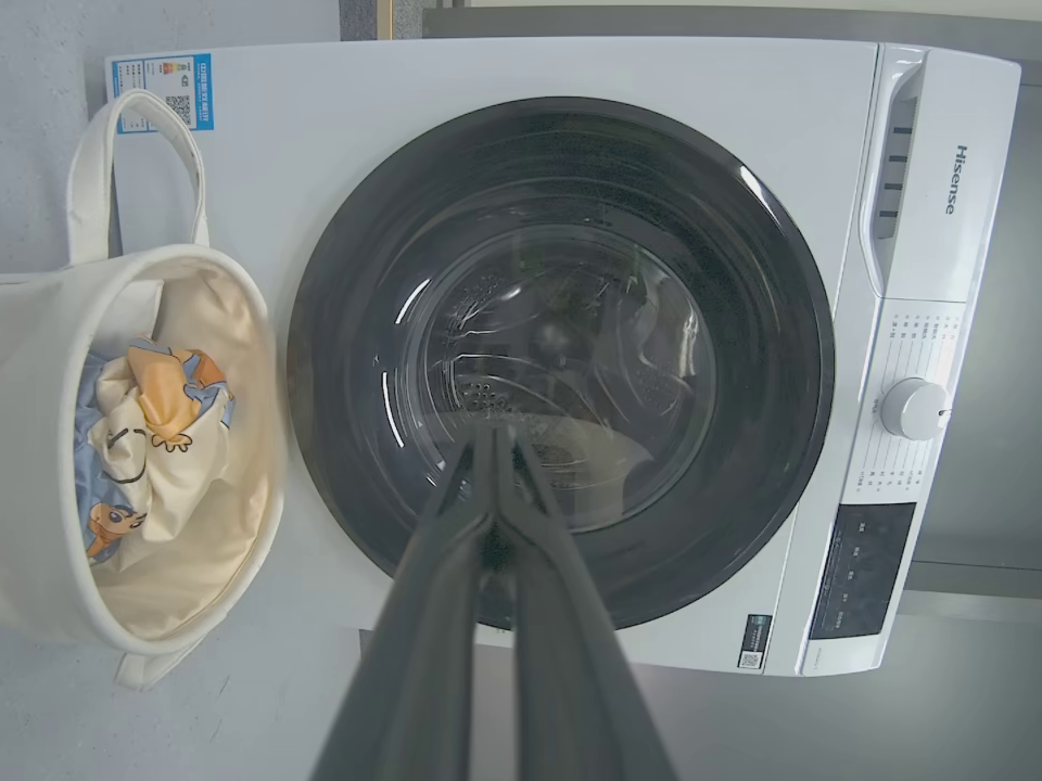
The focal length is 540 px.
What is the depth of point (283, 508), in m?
0.59
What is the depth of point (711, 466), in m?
0.50
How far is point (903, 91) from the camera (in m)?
0.42
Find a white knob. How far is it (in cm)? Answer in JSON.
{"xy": [912, 409], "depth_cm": 46.9}
